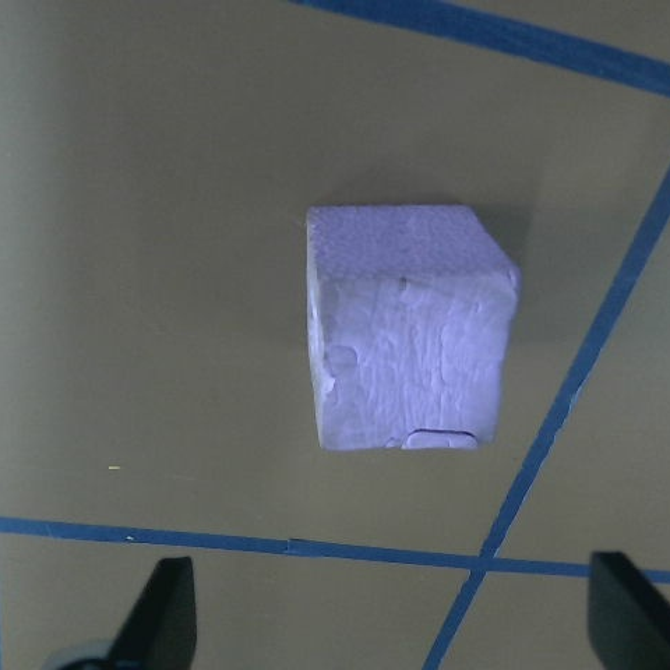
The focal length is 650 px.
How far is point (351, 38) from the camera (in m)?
0.20
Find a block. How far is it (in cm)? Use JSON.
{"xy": [408, 327], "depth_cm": 18.4}
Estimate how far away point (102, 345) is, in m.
0.25
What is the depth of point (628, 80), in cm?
21.4
